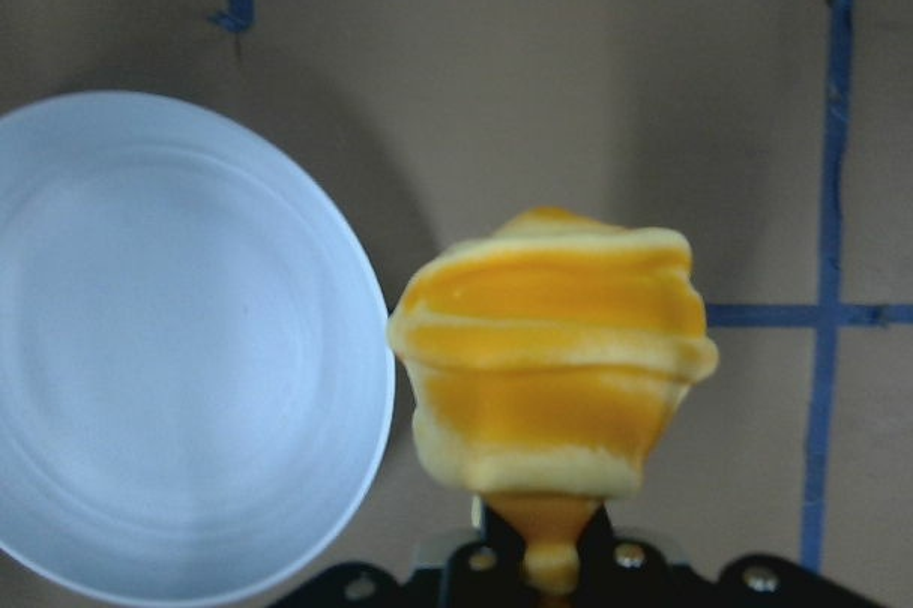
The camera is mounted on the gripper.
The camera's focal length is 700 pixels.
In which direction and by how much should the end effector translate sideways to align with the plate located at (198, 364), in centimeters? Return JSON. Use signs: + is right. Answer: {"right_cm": -13}
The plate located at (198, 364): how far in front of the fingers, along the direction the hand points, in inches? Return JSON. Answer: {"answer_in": 5}
